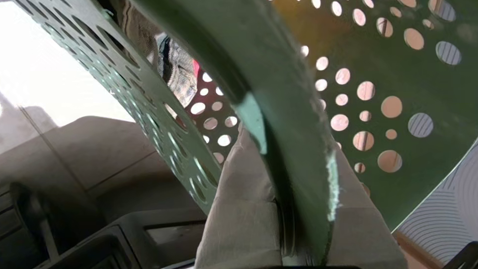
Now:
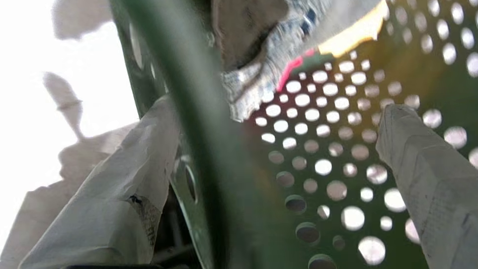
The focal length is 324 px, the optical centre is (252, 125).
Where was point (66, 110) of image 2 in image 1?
out of view
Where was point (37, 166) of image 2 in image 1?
out of view
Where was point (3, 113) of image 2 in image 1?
out of view
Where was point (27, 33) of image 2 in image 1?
out of view
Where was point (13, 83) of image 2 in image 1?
out of view
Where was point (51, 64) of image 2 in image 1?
out of view
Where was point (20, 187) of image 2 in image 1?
out of view
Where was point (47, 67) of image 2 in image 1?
out of view
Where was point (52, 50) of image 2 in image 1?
out of view
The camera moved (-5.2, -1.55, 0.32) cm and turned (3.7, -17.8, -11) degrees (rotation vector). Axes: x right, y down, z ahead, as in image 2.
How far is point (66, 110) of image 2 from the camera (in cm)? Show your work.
In image 1: out of view, so can't triangulate
Estimated depth ≈ 40.6 cm
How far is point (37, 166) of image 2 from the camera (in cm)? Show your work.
In image 1: out of view, so can't triangulate
Estimated depth ≈ 42.2 cm
